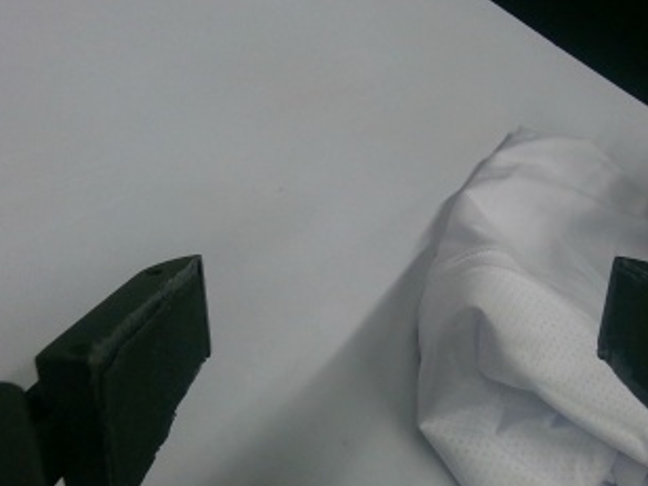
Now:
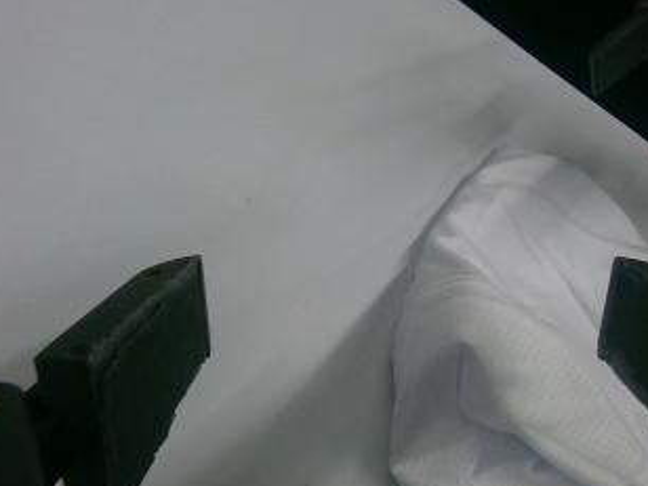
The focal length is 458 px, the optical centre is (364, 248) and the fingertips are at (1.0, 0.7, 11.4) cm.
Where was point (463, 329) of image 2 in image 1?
[477, 297]
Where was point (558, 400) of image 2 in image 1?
[568, 360]
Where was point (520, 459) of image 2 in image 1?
[540, 416]
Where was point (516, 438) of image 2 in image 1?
[534, 396]
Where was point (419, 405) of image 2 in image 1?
[442, 368]
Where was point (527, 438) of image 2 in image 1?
[541, 394]
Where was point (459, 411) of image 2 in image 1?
[479, 372]
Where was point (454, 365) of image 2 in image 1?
[472, 331]
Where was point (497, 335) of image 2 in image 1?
[508, 301]
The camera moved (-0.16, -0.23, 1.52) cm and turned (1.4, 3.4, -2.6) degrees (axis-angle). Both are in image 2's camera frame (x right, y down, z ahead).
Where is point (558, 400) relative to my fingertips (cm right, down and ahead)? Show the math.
Match in image 1: (568, 360)
Lens distortion: small
Without the rotation = (568, 360) rotated by (-1.4, -3.4, 2.6) degrees = (532, 378)
Parallax in x = 532 - 558 = -26 px
Pixels from centre = 532 - 364 = 168 px
Depth = (focal length * move right - pixels from centre * move ahead) / parallax = (458 * (-0.16) - 168 * 1.52) / (-26) = (-73.28 - 255.36) / (-26) = -328.64 / (-26) = 12.6 cm
Right of the camera = (x - centre x) * depth / focal length = (558 - 364) * 12.6 / 458 = 5.3 cm
Down from the camera = (y - centre y) * depth / focal length = (400 - 248) * 12.6 / 458 = 4.2 cm
Offset = (right, down, depth) - fingertips = (5.3, 4.2, 12.6) - (1.0, 0.7, 11.4) = (4.3, 3.5, 1.2) cm
Between the fingers? no
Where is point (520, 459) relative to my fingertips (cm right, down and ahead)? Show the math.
Match in image 1: (540, 416)
Lens distortion: small
Without the rotation = (540, 416) rotated by (-1.4, -3.4, 2.6) degrees = (503, 432)
Parallax in y = 432 - 459 = -27 px
Pixels from centre = 432 - 248 = 184 px
Depth = (focal length * move down - pixels from centre * move ahead) / parallax = (458 * (-0.23) - 184 * 1.52) / (-27) = (-105.34 - 279.68) / (-27) = -385.02 / (-27) = 14.3 cm
Right of the camera = (x - centre x) * depth / focal length = (520 - 364) * 14.3 / 458 = 4.9 cm
Down from the camera = (y - centre y) * depth / focal length = (459 - 248) * 14.3 / 458 = 6.6 cm
Offset = (right, down, depth) - fingertips = (4.9, 6.6, 14.3) - (1.0, 0.7, 11.4) = (3.9, 5.9, 2.9) cm
Between the fingers? no
